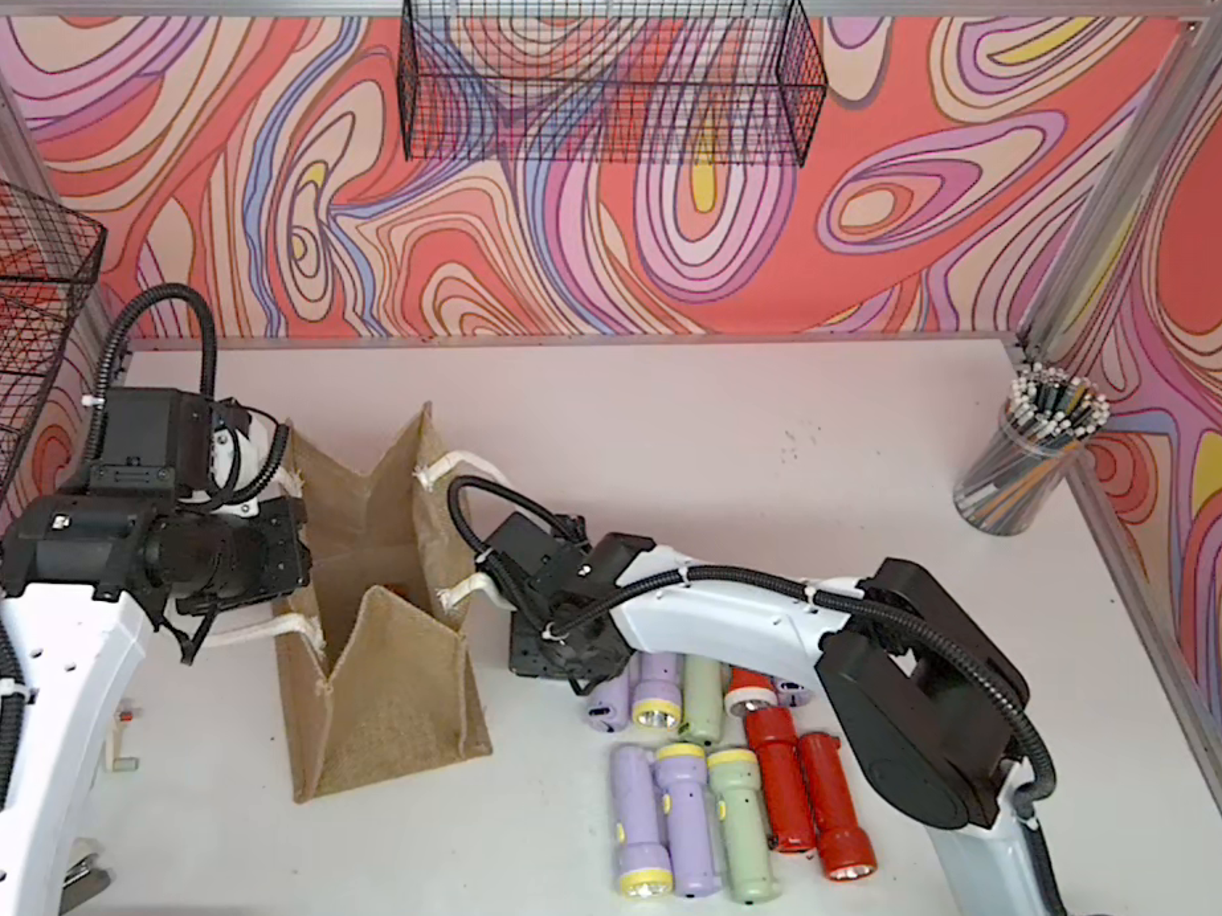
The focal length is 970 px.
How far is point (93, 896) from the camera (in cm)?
81.9
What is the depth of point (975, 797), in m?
0.525
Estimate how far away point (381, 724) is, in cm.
85.4
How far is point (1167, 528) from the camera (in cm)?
101.8
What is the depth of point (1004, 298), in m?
1.233
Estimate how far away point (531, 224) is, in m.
1.141
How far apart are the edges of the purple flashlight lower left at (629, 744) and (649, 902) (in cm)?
12.7
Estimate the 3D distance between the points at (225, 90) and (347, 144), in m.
0.133
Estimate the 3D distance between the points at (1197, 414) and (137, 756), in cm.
107.9
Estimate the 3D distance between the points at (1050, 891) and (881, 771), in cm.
15.7
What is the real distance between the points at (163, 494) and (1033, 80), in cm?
93.7
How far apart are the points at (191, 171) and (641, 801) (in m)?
0.804
